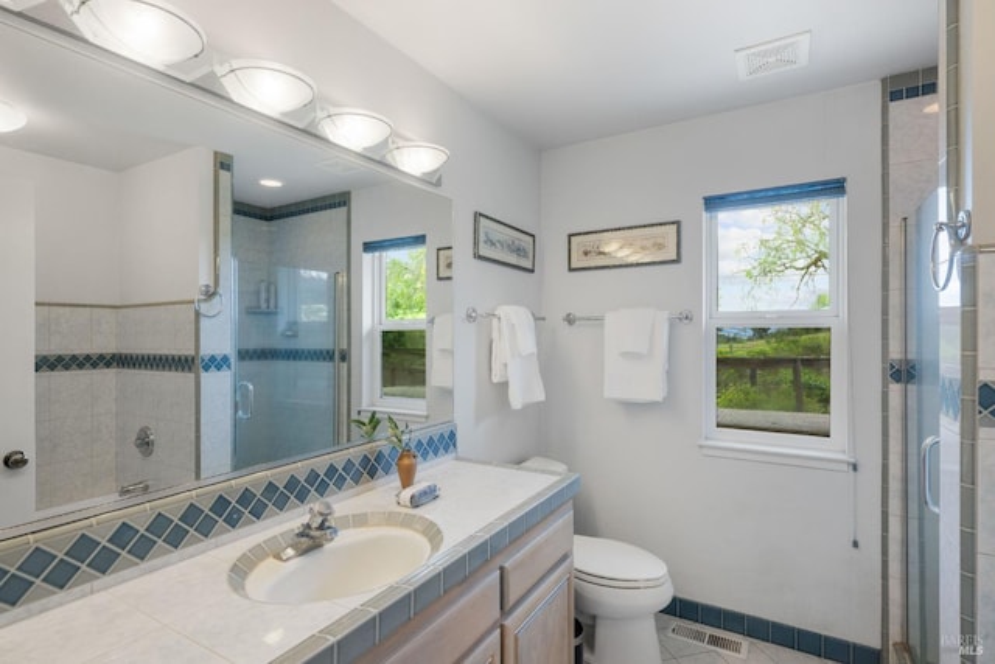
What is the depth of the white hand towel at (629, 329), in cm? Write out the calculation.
Endpoints: (604, 330), (654, 330)
True size ≈ 23.9 cm
Size in the image = 654 - 604 = 50 px
Focal length ≈ 490 px
Distance from the camera = focal length * true size / size in the image = 490 * 23.9 / 50 = 234.2 cm
